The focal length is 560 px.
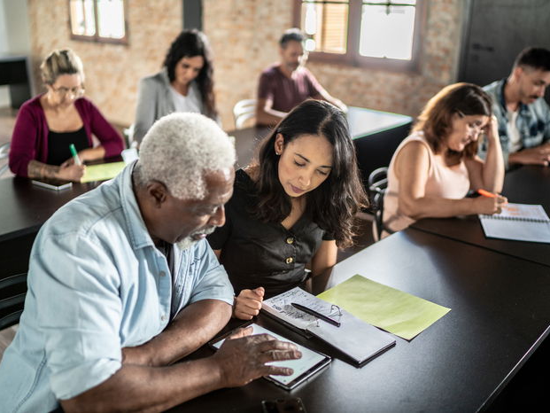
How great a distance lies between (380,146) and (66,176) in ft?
8.05

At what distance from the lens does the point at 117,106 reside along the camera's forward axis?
8003 millimetres

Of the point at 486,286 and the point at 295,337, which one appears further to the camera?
the point at 486,286

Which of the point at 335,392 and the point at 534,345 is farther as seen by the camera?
the point at 534,345

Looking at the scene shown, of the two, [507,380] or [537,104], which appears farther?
[537,104]

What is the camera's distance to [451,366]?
1.48 m

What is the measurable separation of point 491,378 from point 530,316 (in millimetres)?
418

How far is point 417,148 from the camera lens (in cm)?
266

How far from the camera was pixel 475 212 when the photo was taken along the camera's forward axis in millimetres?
2590

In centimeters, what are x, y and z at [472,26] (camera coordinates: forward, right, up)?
(486, 169, 154)

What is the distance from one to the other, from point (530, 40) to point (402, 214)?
2771mm

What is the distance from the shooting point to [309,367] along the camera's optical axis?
1.42 m

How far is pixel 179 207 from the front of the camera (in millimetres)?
1279

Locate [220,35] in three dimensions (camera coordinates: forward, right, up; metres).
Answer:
(6.58, -0.64, 2.00)

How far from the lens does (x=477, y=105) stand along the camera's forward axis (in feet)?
8.68

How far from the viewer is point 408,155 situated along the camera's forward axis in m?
2.66

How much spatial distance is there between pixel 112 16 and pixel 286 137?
6696 mm

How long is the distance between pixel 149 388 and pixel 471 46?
179 inches

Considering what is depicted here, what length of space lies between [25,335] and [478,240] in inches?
70.5

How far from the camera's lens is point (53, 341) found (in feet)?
3.71

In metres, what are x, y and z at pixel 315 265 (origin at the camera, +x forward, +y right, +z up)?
(2.21, 0.16, -0.23)

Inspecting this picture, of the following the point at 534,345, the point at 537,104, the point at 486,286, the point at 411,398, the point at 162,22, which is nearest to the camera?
the point at 411,398

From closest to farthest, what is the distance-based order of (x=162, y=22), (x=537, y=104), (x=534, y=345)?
(x=534, y=345) < (x=537, y=104) < (x=162, y=22)
